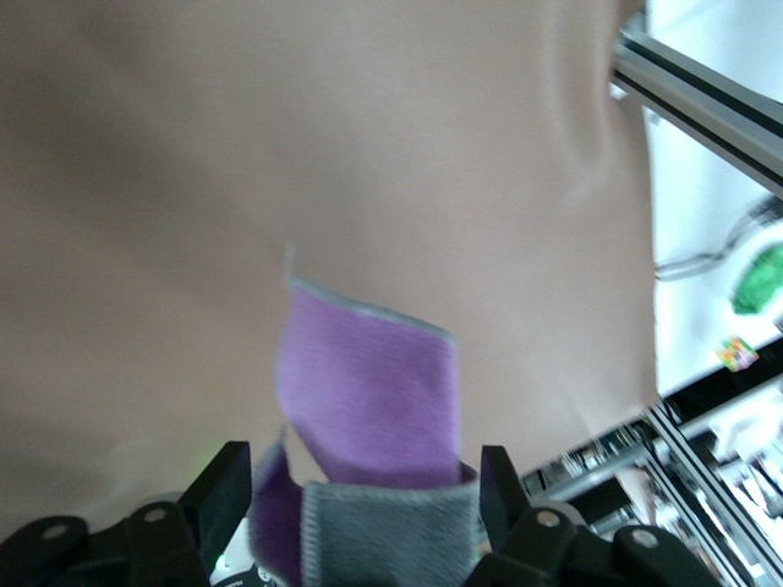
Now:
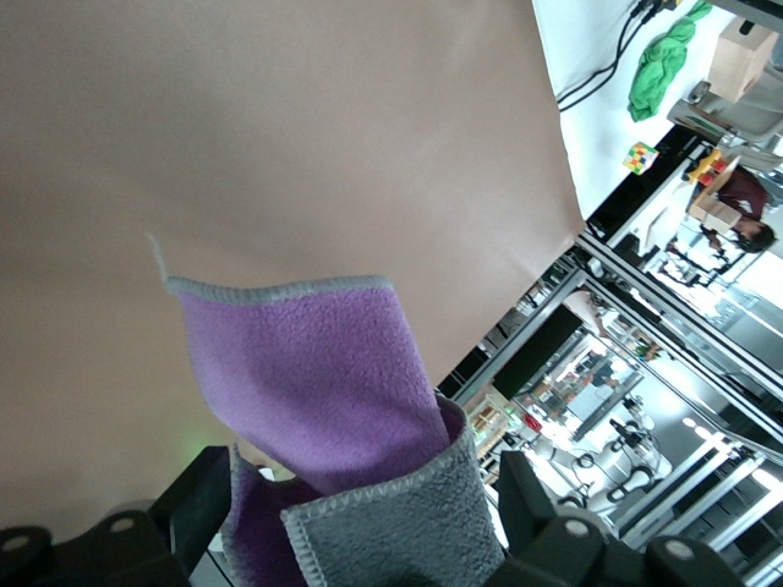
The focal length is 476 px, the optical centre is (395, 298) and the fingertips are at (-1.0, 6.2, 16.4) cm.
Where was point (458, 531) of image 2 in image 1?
[441, 561]
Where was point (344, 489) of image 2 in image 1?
[360, 484]
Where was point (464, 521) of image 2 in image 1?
[450, 555]
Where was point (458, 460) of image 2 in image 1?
[459, 499]
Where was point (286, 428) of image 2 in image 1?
[333, 419]
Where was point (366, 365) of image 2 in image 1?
[413, 392]
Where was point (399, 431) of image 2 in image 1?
[420, 456]
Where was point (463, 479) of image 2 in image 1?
[460, 519]
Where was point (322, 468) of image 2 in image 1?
[348, 463]
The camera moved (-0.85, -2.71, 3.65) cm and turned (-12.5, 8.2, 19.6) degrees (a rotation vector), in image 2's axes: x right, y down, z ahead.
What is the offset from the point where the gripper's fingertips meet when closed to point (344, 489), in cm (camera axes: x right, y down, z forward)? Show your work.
Match in image 1: (360, 484)
Lens distortion: small
Corrected for the turn = (360, 484) rotated by (12.5, -8.2, -19.6) degrees = (340, 387)
Disparity in y = 387 - 489 = -102 px
Pixels from centre = 387 - 298 = 89 px
Depth = (focal length * move down - pixels from centre * move ahead) / disparity = (476 * (-2.71) - 89 * 3.65) / (-102) = (-1289.96 - 324.85) / (-102) = -1614.81 / (-102) = 15.8 cm
Right of the camera = (x - centre x) * depth / focal length = (344 - 395) * 15.8 / 476 = -1.7 cm
Down from the camera = (y - centre y) * depth / focal length = (489 - 298) * 15.8 / 476 = 6.3 cm
From the fingertips = (right, down, depth) - fingertips = (-1.7, 6.3, 15.8) - (-1.0, 6.2, 16.4) = (-0.7, 0.1, -0.6) cm
Would closing now pinch that exact spot? yes
